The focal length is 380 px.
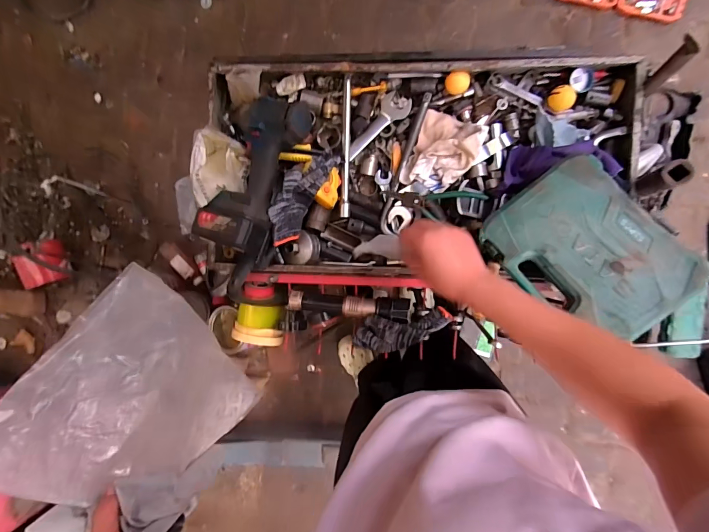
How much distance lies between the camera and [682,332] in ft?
3.51

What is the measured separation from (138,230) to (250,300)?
0.98 m

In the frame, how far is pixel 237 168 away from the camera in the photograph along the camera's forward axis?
24.39 inches

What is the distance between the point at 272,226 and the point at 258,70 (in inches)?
10.11

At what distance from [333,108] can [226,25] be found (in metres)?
0.94

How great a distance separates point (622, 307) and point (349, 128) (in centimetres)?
48.3

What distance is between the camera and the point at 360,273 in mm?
651

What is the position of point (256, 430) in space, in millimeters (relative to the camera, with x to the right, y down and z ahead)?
(-363, 612, 1414)

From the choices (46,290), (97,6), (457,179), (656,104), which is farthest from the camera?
(46,290)

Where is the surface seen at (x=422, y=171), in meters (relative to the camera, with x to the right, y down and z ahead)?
(0.110, -0.153, 0.618)

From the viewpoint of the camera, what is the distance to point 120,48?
1.31 meters

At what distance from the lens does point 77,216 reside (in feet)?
4.69

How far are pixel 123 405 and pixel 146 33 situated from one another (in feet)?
4.55

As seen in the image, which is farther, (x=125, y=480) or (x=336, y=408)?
(x=336, y=408)

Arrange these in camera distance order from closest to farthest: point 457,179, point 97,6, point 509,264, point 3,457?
point 3,457
point 509,264
point 457,179
point 97,6

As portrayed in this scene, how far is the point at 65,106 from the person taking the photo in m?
1.36

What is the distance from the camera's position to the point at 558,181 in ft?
1.76

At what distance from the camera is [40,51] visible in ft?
4.37

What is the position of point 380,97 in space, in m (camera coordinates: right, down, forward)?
(0.045, -0.288, 0.652)

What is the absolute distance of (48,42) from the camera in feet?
4.31

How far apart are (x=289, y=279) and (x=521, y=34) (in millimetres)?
1122

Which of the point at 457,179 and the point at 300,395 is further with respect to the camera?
the point at 300,395

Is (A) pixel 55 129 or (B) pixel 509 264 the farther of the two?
(A) pixel 55 129
